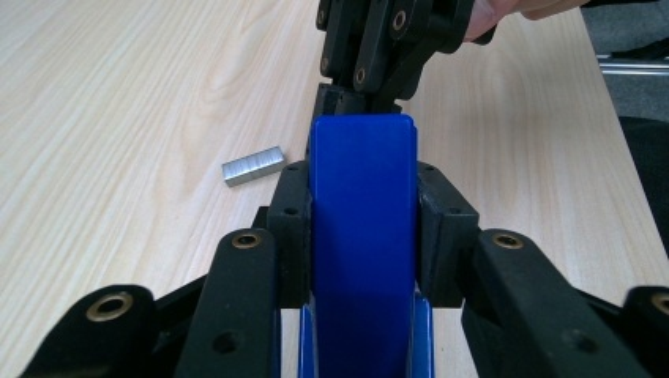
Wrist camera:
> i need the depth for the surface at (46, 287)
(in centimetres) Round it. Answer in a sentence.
The surface at (46, 287) is at a depth of 18 cm.
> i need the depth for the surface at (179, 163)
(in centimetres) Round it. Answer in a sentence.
The surface at (179, 163) is at a depth of 22 cm.
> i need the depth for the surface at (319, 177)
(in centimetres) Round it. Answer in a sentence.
The surface at (319, 177) is at a depth of 8 cm.
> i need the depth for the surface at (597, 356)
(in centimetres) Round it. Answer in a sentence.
The surface at (597, 356) is at a depth of 5 cm.
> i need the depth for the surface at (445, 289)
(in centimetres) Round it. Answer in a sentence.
The surface at (445, 289) is at a depth of 8 cm.
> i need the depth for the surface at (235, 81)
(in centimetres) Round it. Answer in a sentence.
The surface at (235, 81) is at a depth of 25 cm.
